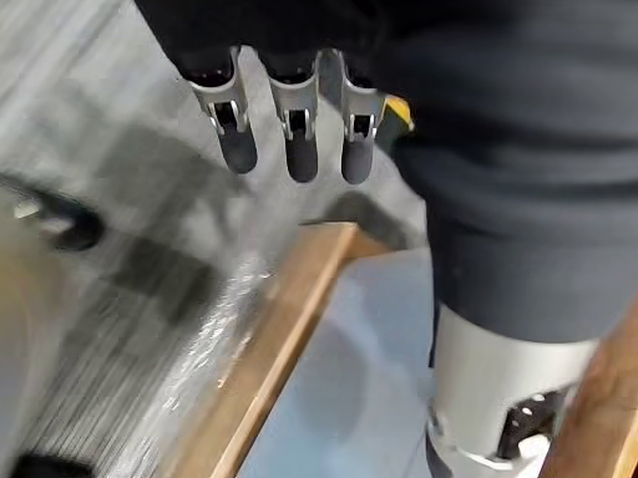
Prompt: depth from camera for the spot at x=101, y=95
Use cm.
Response: 57.8

Prompt: what's the real distance the spot at x=75, y=26 to the spot at x=96, y=288
Use cm.
Response: 36.8

Prompt: Now find how far the spot at x=101, y=95 is from the spot at x=433, y=54. Use cm.
Response: 63.9

